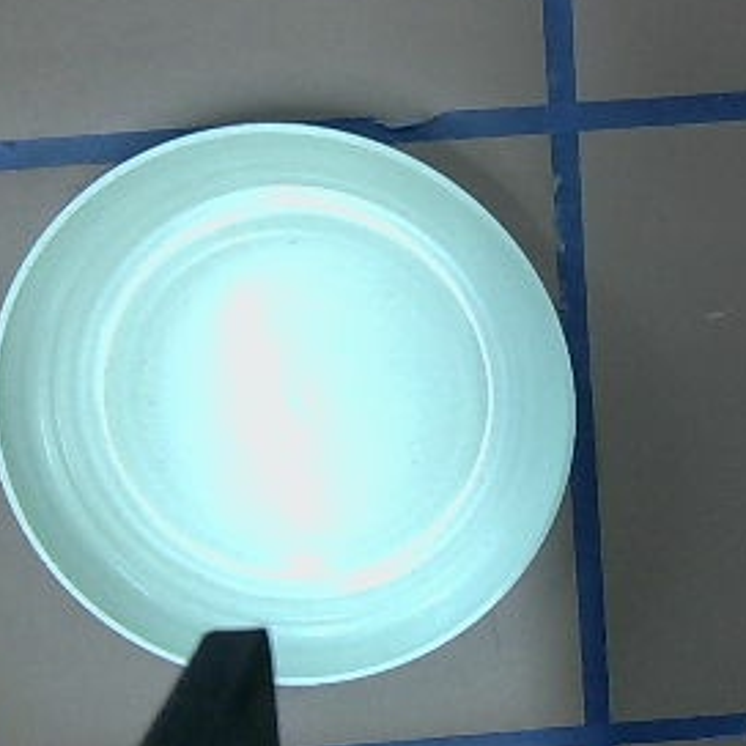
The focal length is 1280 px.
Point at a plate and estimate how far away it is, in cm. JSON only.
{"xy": [283, 382], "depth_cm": 45.2}
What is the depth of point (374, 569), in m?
0.469
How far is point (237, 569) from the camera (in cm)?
46.5
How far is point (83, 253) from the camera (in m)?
0.429
